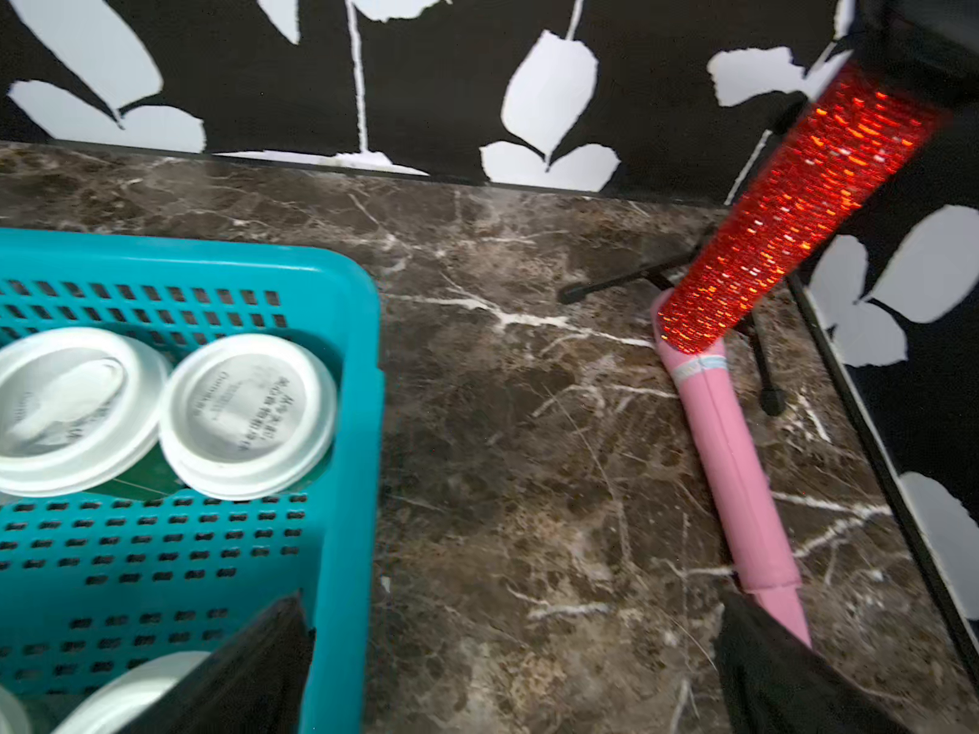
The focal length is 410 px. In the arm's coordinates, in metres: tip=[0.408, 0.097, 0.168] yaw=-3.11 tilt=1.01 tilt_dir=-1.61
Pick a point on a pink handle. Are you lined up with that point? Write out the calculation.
Pink handle: pixel (759, 546)
Where the gripper would land if it went straight down: (476, 629)
Offset right in the image ≈ 0.167 m
Offset up in the image ≈ 0.042 m
Image right, in the arm's axes = (cos(yaw), sin(yaw)) = (cos(-3.11), sin(-3.11)) = (-1.000, -0.032)
Image up, in the arm's axes = (-sin(yaw), cos(yaw)) = (0.032, -1.000)
Move = offset right × image right + offset up × image up = 0.167 × (-1.000, -0.032) + 0.042 × (0.032, -1.000) = (-0.166, -0.047) m
Target = tip + move = (0.408, 0.097) + (-0.166, -0.047) = (0.242, 0.050) m
Length of the move = √((-0.166)² + (-0.047)²) = 0.173 m
Lined up (within 0.02 m)? 0.173 ≥ 0.02, so no
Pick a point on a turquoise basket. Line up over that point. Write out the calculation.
Turquoise basket: pixel (78, 585)
Where the gripper would land if it went straight down: (476, 629)
Offset right in the image ≈ -0.206 m
Offset up in the image ≈ 0.017 m
Image right, in the arm's axes = (cos(yaw), sin(yaw)) = (cos(-3.11), sin(-3.11)) = (-1.000, -0.032)
Image up, in the arm's axes = (-sin(yaw), cos(yaw)) = (0.032, -1.000)
Move = offset right × image right + offset up × image up = -0.206 × (-1.000, -0.032) + 0.017 × (0.032, -1.000) = (0.207, -0.010) m
Target = tip + move = (0.408, 0.097) + (0.207, -0.010) = (0.615, 0.087) m
Length of the move = √(0.207² + (-0.010)²) = 0.207 m
Lined up already (within 0.02 m)? 0.207 ≥ 0.02, so no
